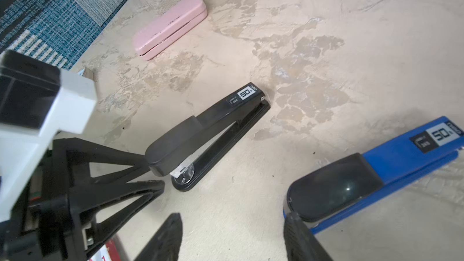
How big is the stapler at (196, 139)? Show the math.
True size ≈ 14.0 cm
Opposite edges: (161, 176), (252, 83)
Size in pixels = sqrt((252 - 161)^2 + (176 - 83)^2) = 130 px
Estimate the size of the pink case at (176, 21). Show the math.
True size ≈ 16.1 cm
Opposite edges: (136, 51), (203, 2)
Size in pixels = sqrt((203 - 136)^2 + (51 - 2)^2) = 83 px
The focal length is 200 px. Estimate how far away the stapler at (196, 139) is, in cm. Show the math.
Depth = focal length * true size / size in pixels = 200 * 14.0 / 130 = 21.5 cm
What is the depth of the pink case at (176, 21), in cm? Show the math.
Depth = focal length * true size / size in pixels = 200 * 16.1 / 83 = 38.8 cm
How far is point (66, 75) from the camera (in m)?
0.13
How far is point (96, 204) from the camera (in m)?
0.15
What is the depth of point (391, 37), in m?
0.24
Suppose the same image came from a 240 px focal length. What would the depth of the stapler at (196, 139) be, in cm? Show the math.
Depth = focal length * true size / size in pixels = 240 * 14.0 / 130 = 25.8 cm
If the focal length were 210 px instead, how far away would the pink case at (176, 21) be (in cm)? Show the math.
Depth = focal length * true size / size in pixels = 210 * 16.1 / 83 = 40.7 cm
